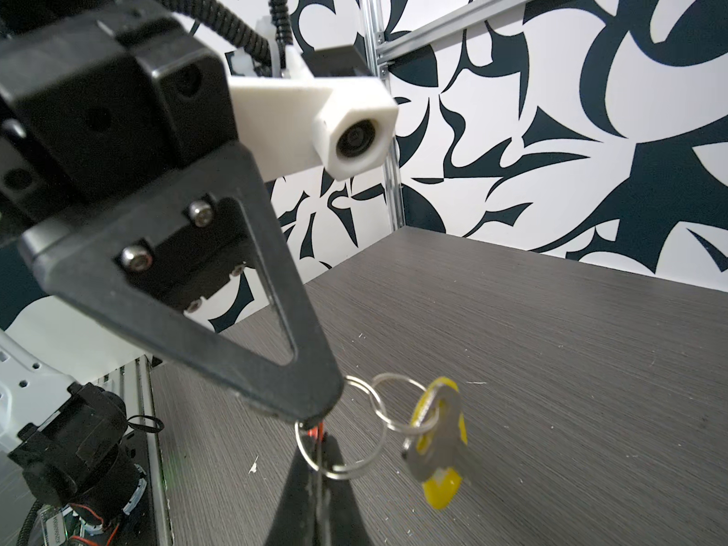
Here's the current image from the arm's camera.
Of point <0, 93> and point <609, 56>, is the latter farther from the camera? Yes
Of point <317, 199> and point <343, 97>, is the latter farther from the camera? No
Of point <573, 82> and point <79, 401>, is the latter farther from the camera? No
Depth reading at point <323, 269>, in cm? 82.8 centimeters or so.
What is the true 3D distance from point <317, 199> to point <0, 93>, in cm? Close to 73.3 centimeters.
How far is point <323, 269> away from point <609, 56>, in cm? Straight line: 63.1 centimeters.
